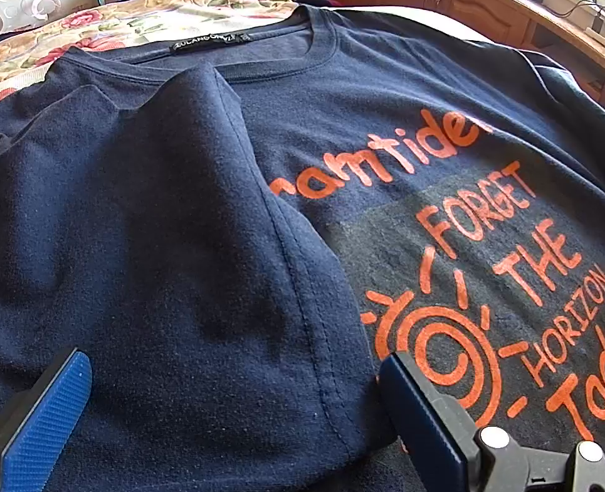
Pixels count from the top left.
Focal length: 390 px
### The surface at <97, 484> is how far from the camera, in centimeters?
7.9 centimeters

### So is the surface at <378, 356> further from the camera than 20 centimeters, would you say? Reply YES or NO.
NO

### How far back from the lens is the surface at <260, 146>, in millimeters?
177 millimeters

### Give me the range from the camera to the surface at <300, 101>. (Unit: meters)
0.209 meters

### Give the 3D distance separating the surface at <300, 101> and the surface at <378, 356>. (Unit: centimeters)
14.6 centimeters

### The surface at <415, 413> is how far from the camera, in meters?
0.087 meters

